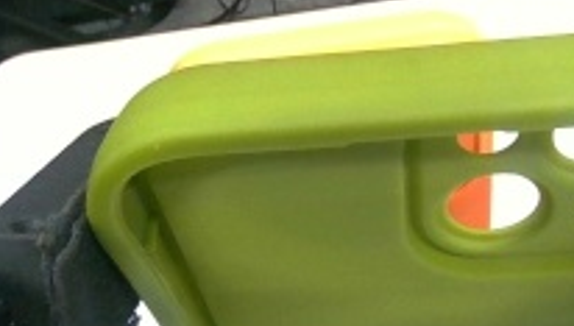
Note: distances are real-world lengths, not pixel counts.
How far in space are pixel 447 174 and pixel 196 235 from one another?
3.3 centimetres

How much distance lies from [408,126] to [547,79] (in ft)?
0.051

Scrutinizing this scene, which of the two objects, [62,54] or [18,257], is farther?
[62,54]

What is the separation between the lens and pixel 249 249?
83mm

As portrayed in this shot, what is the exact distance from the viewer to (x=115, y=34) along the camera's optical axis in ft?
4.442

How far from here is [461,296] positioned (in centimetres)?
8.7

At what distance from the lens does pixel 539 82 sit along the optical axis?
0.197 ft

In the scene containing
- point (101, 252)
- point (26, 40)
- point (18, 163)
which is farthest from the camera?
point (26, 40)

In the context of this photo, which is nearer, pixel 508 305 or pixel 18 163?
pixel 508 305

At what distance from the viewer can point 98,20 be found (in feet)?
4.425

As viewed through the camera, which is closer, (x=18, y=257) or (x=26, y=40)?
(x=18, y=257)

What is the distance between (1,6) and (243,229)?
1.267 metres

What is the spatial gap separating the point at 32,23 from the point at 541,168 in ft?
4.204

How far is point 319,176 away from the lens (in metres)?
0.074

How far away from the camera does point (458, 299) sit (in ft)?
0.287

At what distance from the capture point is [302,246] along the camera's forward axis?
0.082 meters

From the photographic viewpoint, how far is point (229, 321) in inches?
3.70

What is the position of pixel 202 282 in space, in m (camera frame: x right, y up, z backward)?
(-0.012, -0.017, -0.088)

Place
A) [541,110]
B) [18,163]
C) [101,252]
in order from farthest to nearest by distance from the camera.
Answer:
[18,163], [101,252], [541,110]

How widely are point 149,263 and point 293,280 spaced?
0.020m

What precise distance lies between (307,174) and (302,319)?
2.9 cm

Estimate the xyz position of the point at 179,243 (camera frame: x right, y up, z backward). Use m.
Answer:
(-0.014, -0.010, -0.083)

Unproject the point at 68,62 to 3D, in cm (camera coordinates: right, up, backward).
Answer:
(-13.2, 6.2, -38.2)
